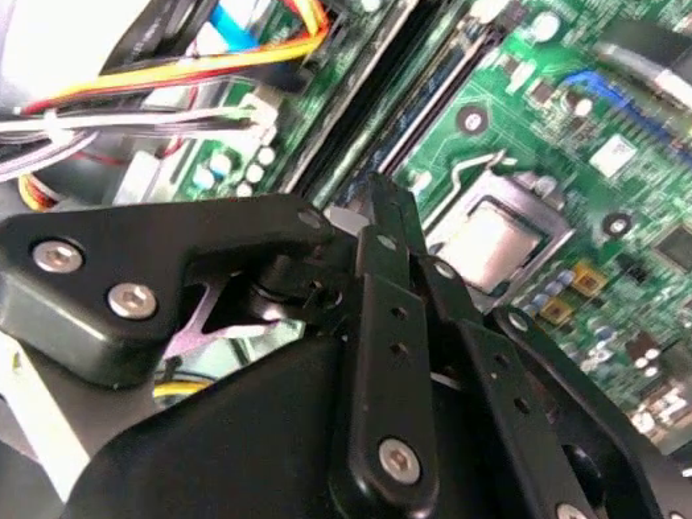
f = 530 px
<question>Depth estimate for the point at <31, 367>, please.
A. 71 millimeters
B. 155 millimeters
C. 33 millimeters
D. 339 millimeters</question>
<answer>A. 71 millimeters</answer>
<question>How far away does the point at <676, 116> sit from the point where this was shot?
A. 252 millimeters
B. 61 millimeters
C. 124 millimeters</question>
<answer>C. 124 millimeters</answer>
<question>Estimate depth: the point at <243, 267>.
A. 34 millimeters
B. 60 millimeters
C. 107 millimeters</question>
<answer>C. 107 millimeters</answer>
<question>What distance separates the point at <580, 373> from the camera?
A. 187 millimeters
B. 115 millimeters
C. 71 millimeters</question>
<answer>B. 115 millimeters</answer>
<question>Of the two, the point at <291, 501> and the point at <20, 124>, which is closest to the camera?
A. the point at <20, 124>
B. the point at <291, 501></question>
<answer>B. the point at <291, 501></answer>
<question>is the camera less than 52 millimeters away from the point at <111, 390>
A. Yes
B. No</question>
<answer>B. No</answer>
